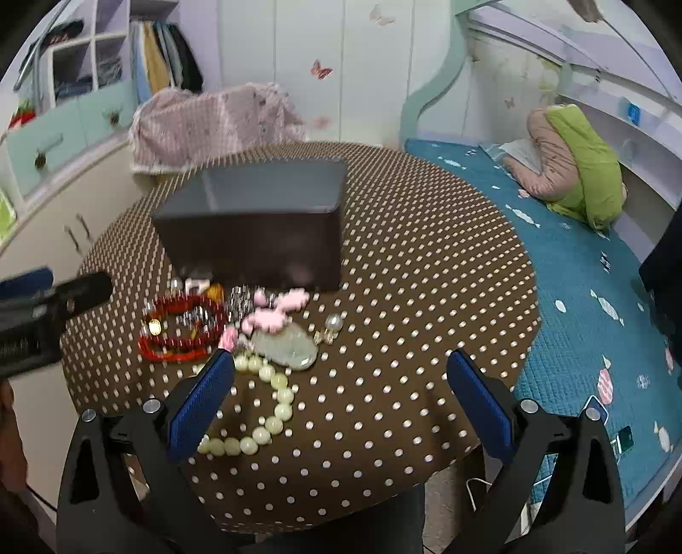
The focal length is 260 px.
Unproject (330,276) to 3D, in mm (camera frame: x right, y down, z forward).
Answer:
(-7, 0, 180)

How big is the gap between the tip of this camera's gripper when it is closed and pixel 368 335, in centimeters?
3.9

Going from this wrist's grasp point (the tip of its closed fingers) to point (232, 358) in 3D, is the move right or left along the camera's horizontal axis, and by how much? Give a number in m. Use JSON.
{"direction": "left", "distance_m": 0.048}

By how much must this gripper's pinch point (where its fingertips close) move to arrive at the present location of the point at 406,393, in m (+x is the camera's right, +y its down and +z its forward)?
(0.036, 0.029, 0.006)

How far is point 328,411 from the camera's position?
12.9 cm

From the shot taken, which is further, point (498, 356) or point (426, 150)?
point (426, 150)

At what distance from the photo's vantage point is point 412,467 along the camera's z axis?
0.10 meters

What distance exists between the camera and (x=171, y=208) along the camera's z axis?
160 mm

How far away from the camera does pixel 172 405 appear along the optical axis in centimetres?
6.5

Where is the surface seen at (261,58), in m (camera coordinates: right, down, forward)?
(-0.461, -1.272, 1.078)

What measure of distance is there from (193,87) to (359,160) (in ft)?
4.50

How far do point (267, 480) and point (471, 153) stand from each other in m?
1.70

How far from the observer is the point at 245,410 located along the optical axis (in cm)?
12.7

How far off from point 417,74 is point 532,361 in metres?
1.54

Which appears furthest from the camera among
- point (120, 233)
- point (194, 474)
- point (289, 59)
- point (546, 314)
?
point (289, 59)

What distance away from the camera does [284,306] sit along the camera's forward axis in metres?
0.17

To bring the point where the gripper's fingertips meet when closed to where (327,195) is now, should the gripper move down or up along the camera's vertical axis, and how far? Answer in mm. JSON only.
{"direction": "up", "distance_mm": 87}

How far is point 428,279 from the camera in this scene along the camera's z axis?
0.20m

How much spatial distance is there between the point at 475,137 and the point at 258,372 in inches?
71.71

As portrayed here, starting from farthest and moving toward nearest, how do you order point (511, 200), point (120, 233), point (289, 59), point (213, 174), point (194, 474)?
point (289, 59), point (511, 200), point (120, 233), point (213, 174), point (194, 474)

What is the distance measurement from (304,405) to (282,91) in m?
1.47

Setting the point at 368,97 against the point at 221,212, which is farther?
the point at 368,97

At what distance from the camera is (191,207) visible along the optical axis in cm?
15.7

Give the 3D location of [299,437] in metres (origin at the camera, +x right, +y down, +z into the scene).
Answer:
(-0.021, 0.083, 0.118)

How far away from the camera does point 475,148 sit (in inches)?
54.18

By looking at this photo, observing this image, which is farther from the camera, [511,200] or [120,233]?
[511,200]

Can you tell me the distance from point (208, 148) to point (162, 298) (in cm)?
91.9
